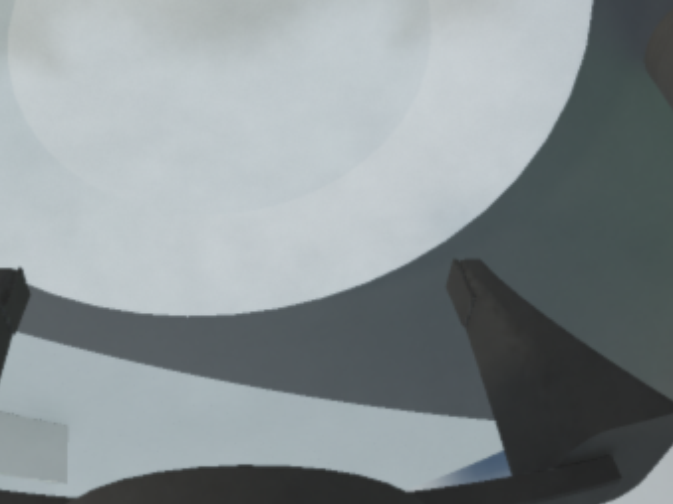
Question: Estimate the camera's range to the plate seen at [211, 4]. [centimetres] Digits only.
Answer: 16.3

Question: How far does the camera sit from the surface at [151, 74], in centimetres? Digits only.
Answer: 17.9

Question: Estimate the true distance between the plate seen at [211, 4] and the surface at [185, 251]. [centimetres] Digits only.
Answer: 12.2

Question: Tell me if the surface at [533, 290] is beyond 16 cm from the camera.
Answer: yes

